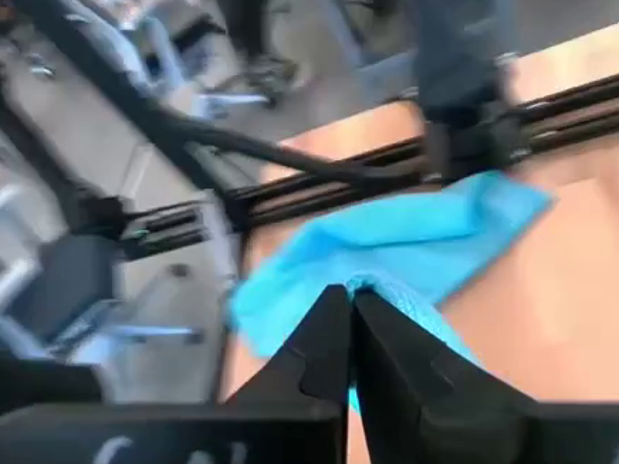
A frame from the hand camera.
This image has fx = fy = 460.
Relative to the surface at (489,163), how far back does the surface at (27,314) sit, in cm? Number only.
102.7
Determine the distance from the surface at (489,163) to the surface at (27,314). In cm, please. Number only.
165.6
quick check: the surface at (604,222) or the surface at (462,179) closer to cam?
surface at (604,222)
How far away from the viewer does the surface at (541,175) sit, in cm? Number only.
56.6
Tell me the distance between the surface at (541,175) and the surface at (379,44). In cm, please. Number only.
216.3
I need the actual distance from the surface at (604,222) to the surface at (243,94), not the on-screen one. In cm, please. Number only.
251.3
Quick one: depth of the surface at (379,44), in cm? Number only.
250.9
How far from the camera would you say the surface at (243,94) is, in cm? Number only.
276.4
